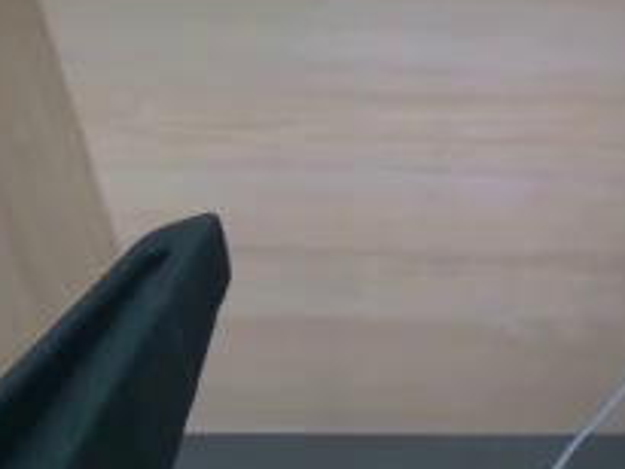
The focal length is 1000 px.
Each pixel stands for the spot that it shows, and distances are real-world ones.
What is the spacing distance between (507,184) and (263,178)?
228 millimetres

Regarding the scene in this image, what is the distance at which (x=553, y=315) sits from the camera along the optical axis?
1081mm

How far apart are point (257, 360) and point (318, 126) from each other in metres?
0.340

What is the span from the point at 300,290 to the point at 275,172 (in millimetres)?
160

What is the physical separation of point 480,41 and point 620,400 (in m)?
0.516

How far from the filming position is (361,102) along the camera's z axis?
0.920 meters

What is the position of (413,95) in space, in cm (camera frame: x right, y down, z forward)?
(9.1, -12.1, 91.0)

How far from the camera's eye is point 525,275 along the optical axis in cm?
104.5

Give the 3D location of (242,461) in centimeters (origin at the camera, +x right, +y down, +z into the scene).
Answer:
(-7.8, 27.5, 126.9)

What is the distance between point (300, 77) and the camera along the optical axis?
910 millimetres

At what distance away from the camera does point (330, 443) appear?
4.152ft

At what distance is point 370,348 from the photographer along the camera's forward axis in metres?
1.147

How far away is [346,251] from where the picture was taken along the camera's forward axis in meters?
1.048

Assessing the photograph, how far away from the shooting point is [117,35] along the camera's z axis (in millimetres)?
906

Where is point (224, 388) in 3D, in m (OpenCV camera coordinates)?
(-0.095, 0.180, 1.225)

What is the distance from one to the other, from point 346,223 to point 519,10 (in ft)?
0.945

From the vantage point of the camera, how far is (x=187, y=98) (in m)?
0.941

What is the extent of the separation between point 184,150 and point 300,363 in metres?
0.310
